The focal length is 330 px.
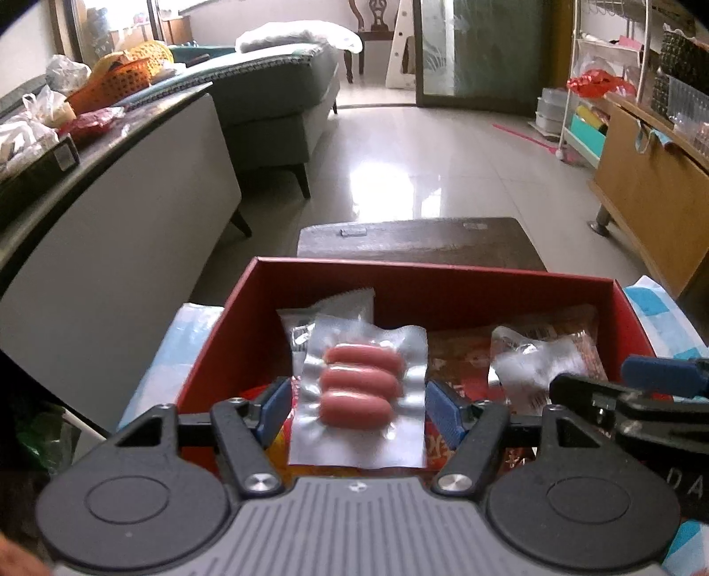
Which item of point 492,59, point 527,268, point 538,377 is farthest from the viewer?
point 492,59

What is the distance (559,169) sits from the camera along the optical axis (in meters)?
0.95

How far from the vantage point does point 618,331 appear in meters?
0.18

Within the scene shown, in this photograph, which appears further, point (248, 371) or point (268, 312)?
point (268, 312)

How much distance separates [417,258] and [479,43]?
162.5cm

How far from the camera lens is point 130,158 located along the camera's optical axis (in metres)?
0.33

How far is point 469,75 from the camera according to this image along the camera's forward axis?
1317mm

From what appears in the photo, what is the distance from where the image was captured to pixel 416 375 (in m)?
0.15

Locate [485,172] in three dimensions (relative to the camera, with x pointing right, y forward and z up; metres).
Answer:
(0.415, 0.936, 0.433)

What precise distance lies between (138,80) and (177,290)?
78.9 centimetres

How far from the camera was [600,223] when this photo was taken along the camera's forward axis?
2.289 ft

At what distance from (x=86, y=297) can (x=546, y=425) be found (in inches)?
16.59

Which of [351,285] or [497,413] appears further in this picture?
[351,285]

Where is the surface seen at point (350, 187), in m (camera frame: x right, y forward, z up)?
(-0.019, 0.916, 0.351)

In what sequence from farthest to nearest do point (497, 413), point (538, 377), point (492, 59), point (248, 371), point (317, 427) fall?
point (492, 59)
point (248, 371)
point (538, 377)
point (317, 427)
point (497, 413)

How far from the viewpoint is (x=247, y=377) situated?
211mm

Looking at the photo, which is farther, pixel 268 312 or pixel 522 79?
pixel 522 79

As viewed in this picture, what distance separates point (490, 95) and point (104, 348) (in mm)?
1877

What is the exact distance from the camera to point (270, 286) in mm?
237

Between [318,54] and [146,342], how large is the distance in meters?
0.76

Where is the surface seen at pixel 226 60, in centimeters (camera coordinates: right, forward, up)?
(-36.9, 68.5, 70.1)

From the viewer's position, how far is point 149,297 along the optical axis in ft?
1.34

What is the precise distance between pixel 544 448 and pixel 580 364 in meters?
0.15
